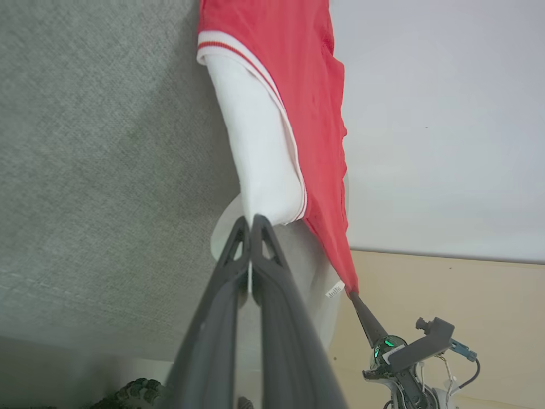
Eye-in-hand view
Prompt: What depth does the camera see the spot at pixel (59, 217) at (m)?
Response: 0.120m

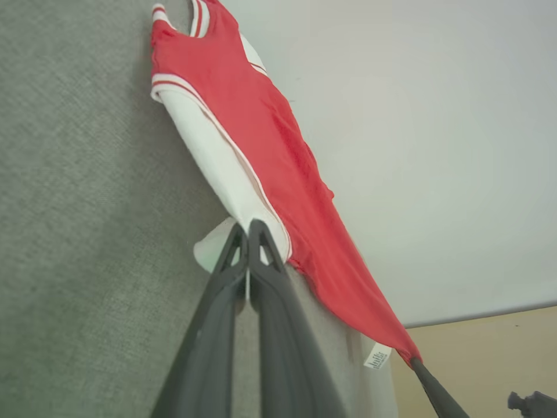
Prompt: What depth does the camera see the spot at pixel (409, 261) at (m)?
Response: 0.979m

